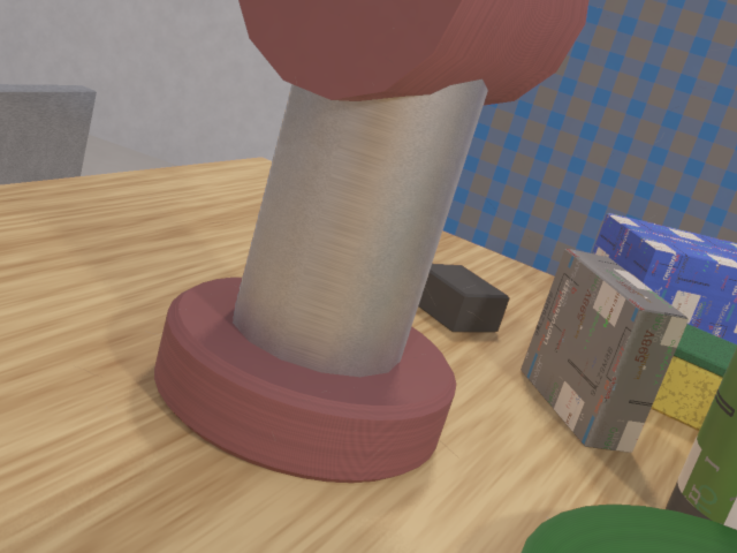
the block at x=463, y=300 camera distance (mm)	560
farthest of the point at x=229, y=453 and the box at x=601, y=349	box at x=601, y=349
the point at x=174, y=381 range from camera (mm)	379
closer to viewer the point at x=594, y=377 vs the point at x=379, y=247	point at x=379, y=247
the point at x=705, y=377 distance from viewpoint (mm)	524
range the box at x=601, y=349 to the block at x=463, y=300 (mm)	110
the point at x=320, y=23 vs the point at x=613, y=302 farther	point at x=613, y=302
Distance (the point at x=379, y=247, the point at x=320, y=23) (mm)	86
